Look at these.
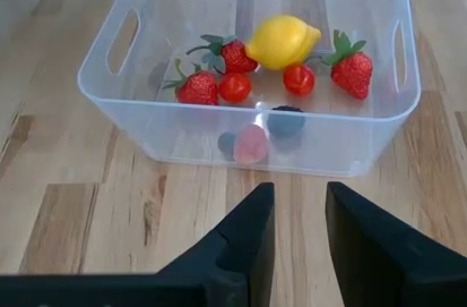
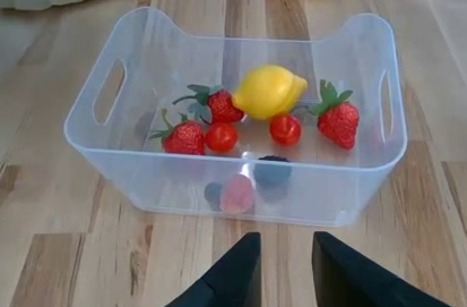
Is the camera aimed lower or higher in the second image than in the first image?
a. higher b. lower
a.
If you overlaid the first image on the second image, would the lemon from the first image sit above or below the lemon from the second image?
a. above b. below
a.
